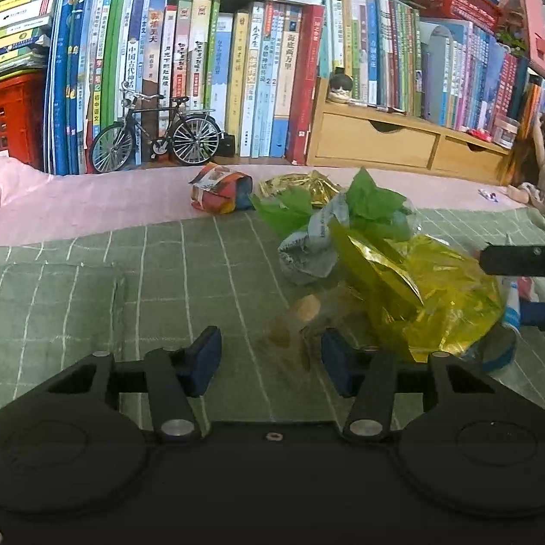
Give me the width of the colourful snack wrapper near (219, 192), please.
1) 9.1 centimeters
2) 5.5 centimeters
2
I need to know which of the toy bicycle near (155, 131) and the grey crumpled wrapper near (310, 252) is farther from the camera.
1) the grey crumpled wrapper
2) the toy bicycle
2
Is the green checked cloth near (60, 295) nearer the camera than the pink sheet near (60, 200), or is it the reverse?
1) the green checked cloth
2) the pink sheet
1
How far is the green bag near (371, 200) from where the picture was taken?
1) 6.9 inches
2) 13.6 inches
1
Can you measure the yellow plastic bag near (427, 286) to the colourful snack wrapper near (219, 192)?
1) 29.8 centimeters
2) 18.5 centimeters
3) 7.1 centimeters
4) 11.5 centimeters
2
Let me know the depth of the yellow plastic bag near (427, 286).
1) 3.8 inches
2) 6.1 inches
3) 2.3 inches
2
